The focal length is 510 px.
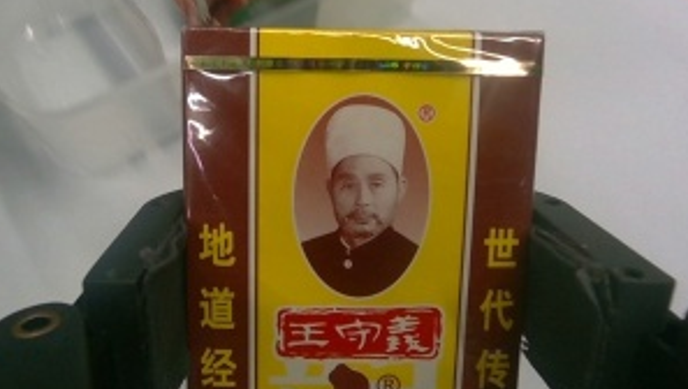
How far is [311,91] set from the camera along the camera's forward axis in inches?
3.14

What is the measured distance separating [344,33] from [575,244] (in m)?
0.05

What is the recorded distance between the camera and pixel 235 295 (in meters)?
0.08

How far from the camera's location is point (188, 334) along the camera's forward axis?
0.08m

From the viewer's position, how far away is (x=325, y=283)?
0.274 ft

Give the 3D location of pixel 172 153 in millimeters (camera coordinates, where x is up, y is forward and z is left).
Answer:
(20, 238, 83)

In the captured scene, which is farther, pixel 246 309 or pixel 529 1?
pixel 529 1

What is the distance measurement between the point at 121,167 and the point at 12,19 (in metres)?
0.12

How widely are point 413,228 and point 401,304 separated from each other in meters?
0.01

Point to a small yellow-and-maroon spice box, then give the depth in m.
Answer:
(360, 253), 0.084 m

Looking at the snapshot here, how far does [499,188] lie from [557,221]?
1.1 centimetres

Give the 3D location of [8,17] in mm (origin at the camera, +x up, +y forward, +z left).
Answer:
(97, 260, 183)

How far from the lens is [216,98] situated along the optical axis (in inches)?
3.09

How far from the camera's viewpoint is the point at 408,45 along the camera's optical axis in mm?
80

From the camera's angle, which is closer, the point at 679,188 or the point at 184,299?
the point at 184,299

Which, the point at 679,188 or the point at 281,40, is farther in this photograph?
the point at 679,188

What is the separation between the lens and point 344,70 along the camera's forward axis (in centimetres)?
8.0

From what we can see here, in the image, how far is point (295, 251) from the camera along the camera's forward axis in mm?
83
